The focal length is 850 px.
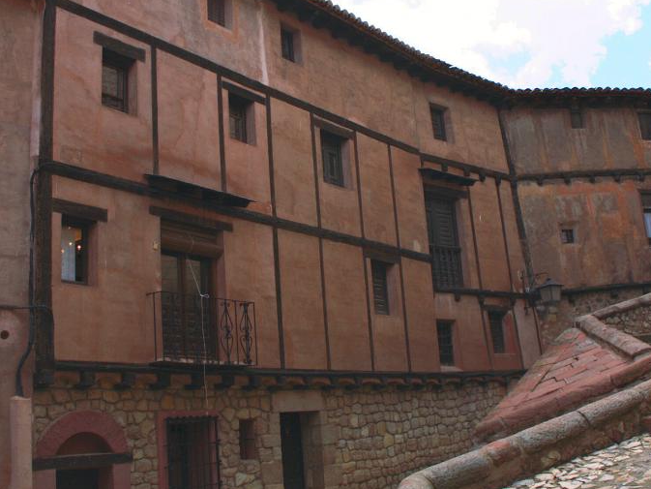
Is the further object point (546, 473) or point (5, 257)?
point (5, 257)

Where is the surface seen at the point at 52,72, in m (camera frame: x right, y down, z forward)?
(-3.98, -2.51, 12.38)

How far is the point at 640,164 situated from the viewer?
75.0 ft

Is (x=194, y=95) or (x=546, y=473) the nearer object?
(x=546, y=473)

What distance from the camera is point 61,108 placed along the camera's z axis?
12.4m

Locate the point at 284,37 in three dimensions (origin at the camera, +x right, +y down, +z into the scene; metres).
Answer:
(-0.84, -4.27, 17.52)

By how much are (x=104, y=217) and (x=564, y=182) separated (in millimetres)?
13861

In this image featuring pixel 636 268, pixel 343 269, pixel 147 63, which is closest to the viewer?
pixel 147 63

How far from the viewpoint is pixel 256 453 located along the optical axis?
46.4 ft

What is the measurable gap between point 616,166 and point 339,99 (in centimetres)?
885

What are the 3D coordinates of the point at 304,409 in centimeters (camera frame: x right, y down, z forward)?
(-38, 291, 1516)

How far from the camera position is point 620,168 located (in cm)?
2266

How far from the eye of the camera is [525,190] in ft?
73.4

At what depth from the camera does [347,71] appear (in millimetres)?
18692

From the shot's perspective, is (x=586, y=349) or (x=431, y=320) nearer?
(x=586, y=349)

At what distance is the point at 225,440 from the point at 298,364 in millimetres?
2146

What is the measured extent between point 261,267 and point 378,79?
6.66 m

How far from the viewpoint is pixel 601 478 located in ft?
25.3

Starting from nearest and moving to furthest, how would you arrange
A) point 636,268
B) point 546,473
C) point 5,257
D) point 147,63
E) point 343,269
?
point 546,473 < point 5,257 < point 147,63 < point 343,269 < point 636,268

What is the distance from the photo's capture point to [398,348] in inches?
690

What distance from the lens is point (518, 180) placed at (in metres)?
22.4

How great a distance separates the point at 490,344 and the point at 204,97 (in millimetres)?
9410

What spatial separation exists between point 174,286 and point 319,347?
3.32 m
